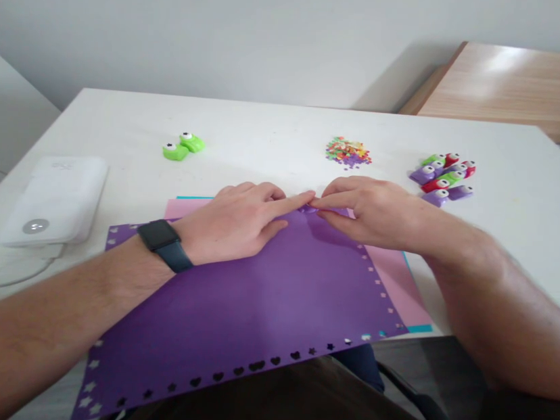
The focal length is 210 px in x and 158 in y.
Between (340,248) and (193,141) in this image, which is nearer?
(340,248)

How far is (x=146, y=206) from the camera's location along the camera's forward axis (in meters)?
0.27

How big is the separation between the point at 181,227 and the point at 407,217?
0.654 ft

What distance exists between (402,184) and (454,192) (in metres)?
0.08

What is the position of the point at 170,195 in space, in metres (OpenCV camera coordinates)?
(-0.146, -0.026, 0.284)

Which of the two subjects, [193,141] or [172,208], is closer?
[172,208]

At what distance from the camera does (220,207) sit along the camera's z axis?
21.1 cm

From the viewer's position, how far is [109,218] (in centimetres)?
25.7

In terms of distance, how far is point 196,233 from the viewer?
18.6 centimetres

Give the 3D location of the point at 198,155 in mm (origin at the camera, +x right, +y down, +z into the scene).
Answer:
(-128, -114, 327)

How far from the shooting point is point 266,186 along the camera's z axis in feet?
0.81

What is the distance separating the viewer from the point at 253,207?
0.21 m

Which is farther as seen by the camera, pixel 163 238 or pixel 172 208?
pixel 172 208

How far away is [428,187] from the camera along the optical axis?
333 millimetres

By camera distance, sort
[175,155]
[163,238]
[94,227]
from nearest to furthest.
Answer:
[163,238], [94,227], [175,155]

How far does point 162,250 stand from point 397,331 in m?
0.26

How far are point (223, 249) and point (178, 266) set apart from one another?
40 millimetres

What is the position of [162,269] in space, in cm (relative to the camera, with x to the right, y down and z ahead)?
(-9.3, 6.2, 17.1)

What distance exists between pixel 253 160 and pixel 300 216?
5.79 inches

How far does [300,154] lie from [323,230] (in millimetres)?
179

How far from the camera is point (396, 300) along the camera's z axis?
246 millimetres

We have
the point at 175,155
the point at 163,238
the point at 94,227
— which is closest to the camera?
the point at 163,238

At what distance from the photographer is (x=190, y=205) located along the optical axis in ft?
0.92
